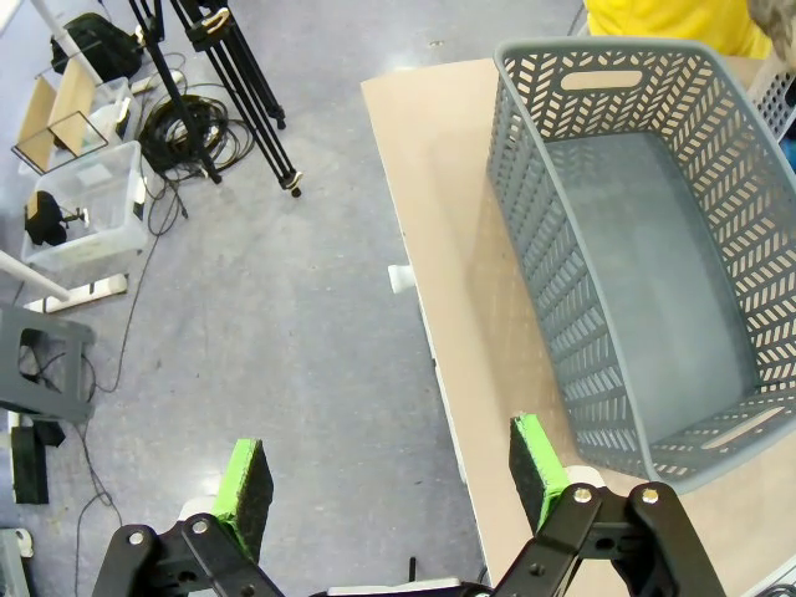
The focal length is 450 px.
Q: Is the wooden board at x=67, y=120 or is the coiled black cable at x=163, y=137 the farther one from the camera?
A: The coiled black cable.
